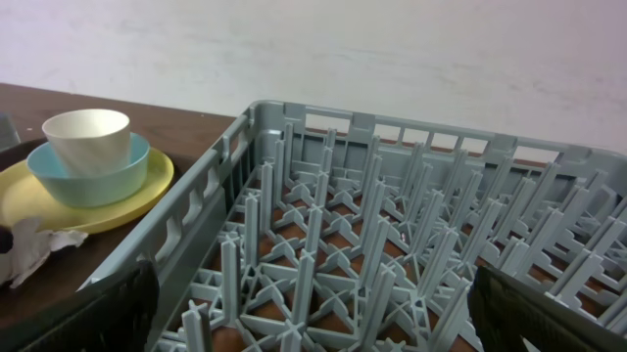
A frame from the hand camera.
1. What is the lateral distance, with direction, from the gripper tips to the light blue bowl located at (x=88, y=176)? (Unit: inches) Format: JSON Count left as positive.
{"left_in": 9.3}
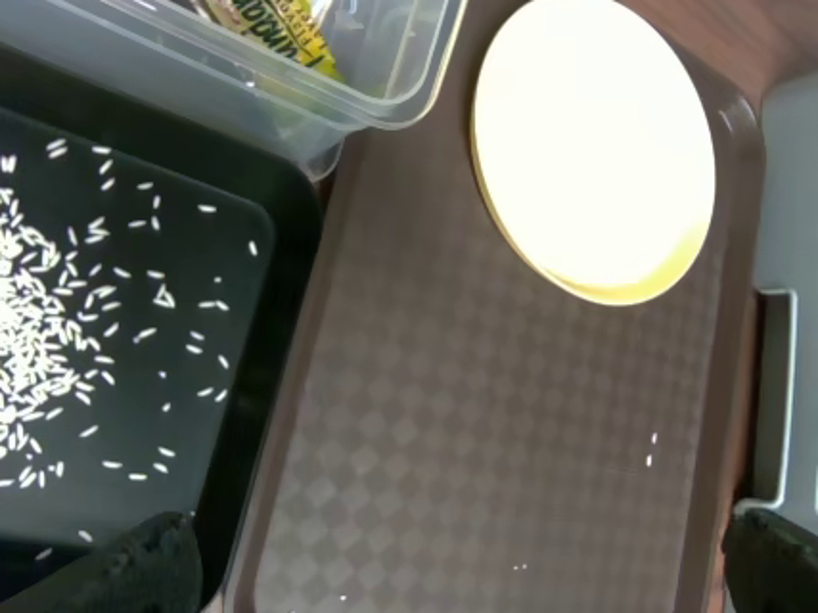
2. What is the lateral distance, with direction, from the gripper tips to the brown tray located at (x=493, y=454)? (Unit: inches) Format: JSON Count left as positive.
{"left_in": -0.7}
